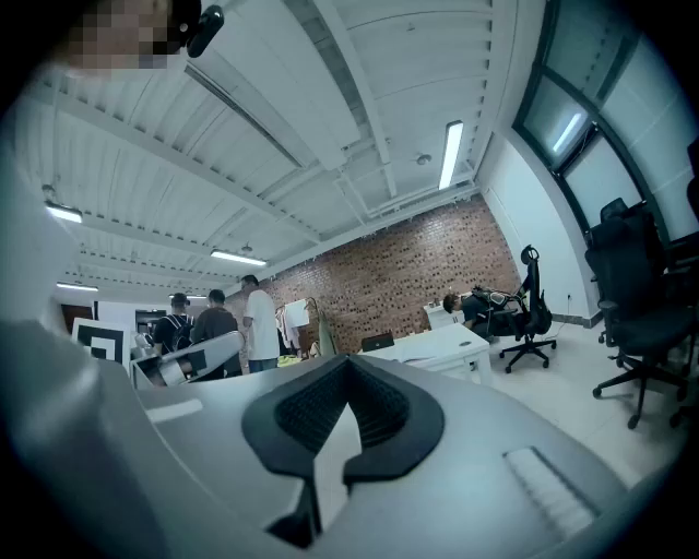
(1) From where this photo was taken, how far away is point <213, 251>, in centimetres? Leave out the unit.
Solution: 216.7
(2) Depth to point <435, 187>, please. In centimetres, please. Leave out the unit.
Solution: 232.3
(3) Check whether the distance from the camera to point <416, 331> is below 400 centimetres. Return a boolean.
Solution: True
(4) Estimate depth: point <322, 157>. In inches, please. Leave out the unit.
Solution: 55.0
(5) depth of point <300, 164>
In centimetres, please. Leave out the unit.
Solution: 140.8
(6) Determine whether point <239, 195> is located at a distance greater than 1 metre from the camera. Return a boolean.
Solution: True
